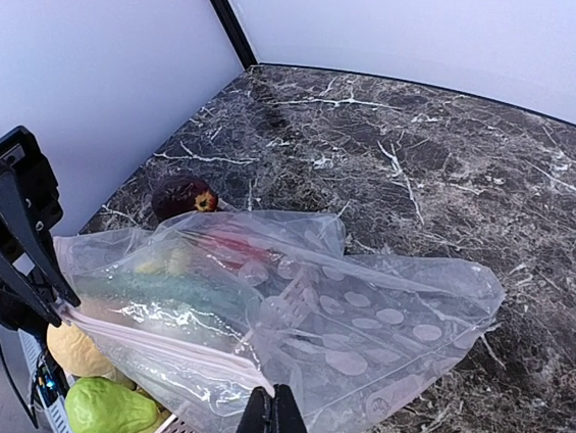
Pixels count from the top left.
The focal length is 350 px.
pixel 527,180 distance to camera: 15.4 in.
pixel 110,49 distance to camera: 24.2 in.
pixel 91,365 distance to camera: 9.9 in.
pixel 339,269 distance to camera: 15.7 in.
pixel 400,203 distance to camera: 17.3 in.
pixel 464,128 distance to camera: 18.9 in.
